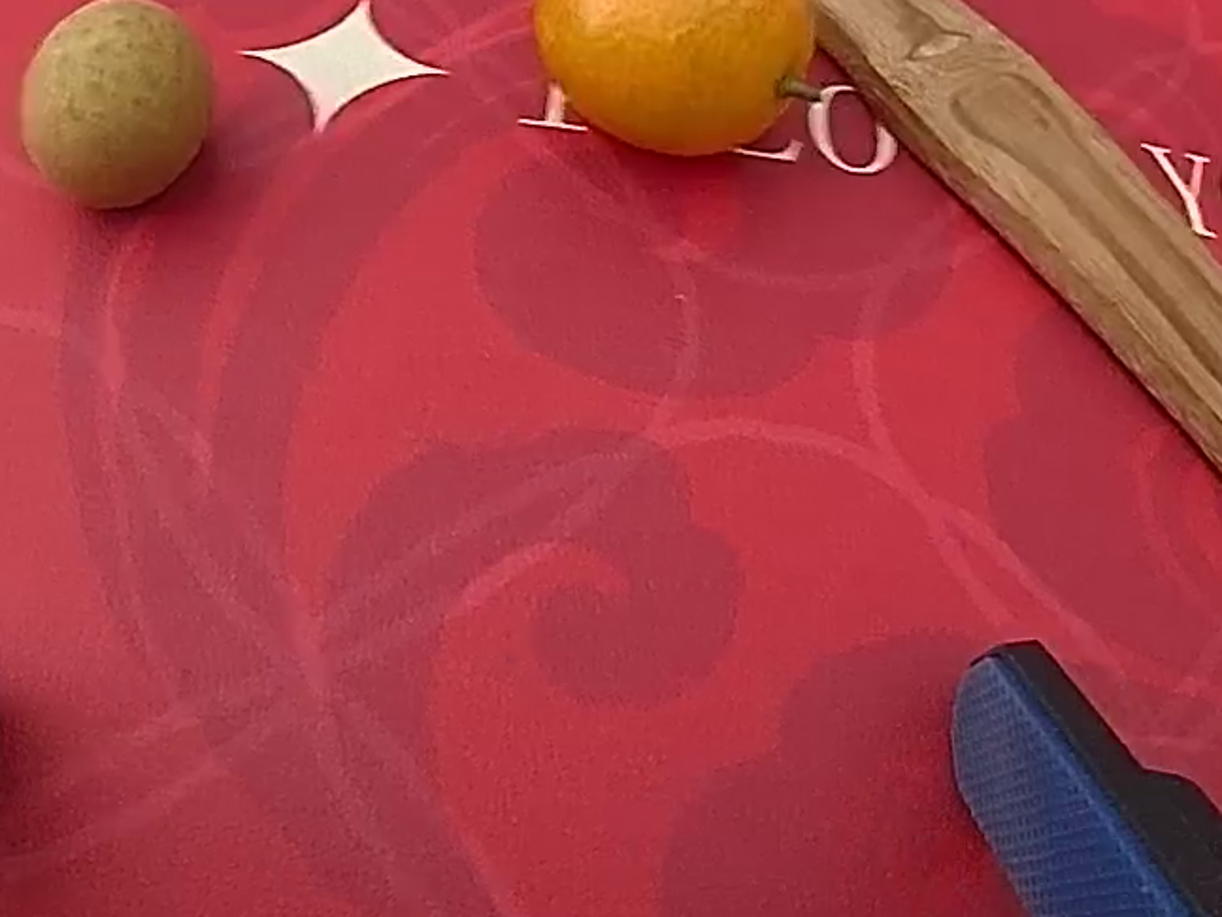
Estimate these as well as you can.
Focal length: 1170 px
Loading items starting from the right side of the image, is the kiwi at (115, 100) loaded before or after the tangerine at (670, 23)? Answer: after
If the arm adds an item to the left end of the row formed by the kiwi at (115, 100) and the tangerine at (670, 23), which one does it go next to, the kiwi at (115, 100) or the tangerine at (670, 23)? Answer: the kiwi
